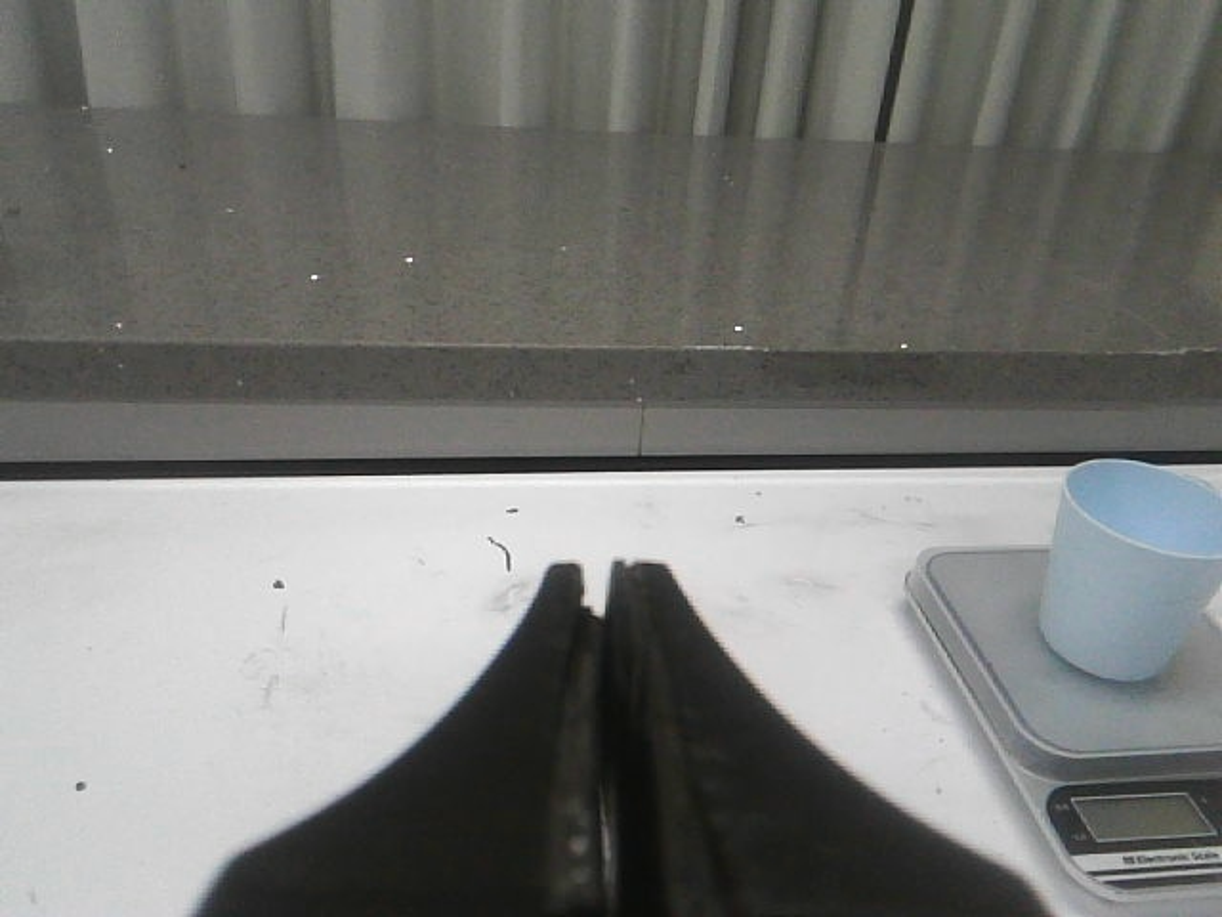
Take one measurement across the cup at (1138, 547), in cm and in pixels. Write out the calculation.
Real size ≈ 10.1 cm
Edge pixels: (1114, 680), (1154, 467)
Size in the image = √((1154 − 1114)² + (680 − 467)²) = 217 px
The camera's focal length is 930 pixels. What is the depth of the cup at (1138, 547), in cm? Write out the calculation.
Depth = focal length × real size ÷ size in the image = 930 × 10.1 ÷ 217 = 43.3 cm
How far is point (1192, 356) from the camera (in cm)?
64.7
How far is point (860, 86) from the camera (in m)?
1.033
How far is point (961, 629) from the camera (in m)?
0.466
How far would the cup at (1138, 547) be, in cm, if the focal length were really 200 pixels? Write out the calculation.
Depth = focal length × real size ÷ size in the image = 200 × 10.1 ÷ 217 = 9.3 cm
